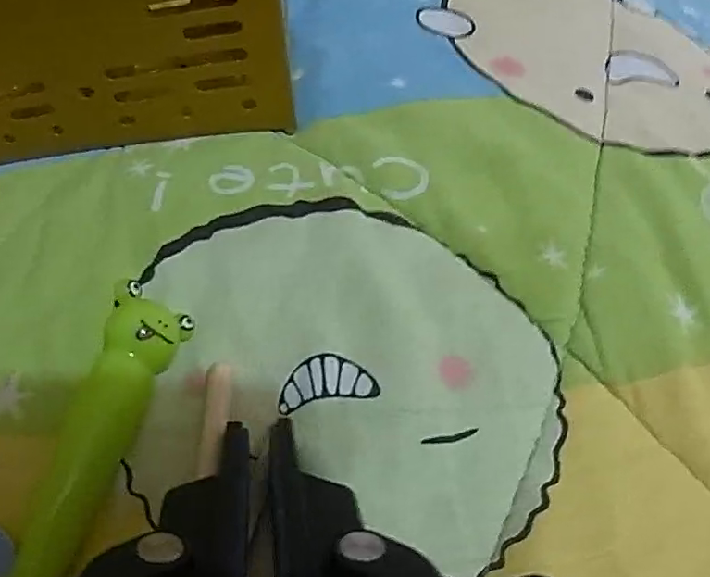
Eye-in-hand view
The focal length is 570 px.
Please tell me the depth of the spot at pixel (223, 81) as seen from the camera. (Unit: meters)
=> 0.185 m
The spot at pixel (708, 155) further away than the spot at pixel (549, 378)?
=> yes
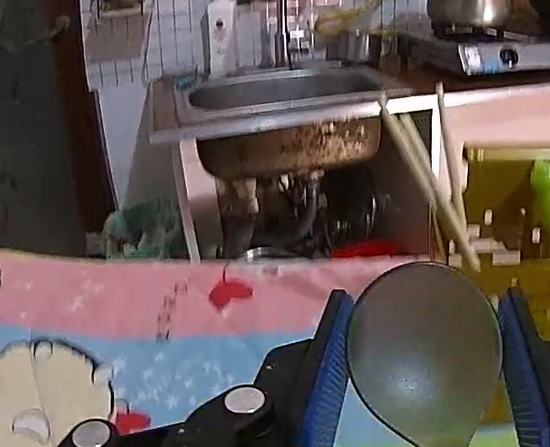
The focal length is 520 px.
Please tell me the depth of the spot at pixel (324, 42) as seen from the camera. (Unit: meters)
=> 1.500 m
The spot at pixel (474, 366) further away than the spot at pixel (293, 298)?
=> no
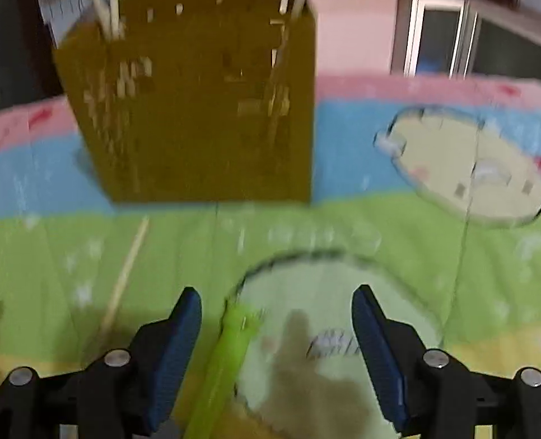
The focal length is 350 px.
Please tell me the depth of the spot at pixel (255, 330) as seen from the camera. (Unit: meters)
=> 0.168 m
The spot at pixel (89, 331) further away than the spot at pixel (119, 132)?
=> no
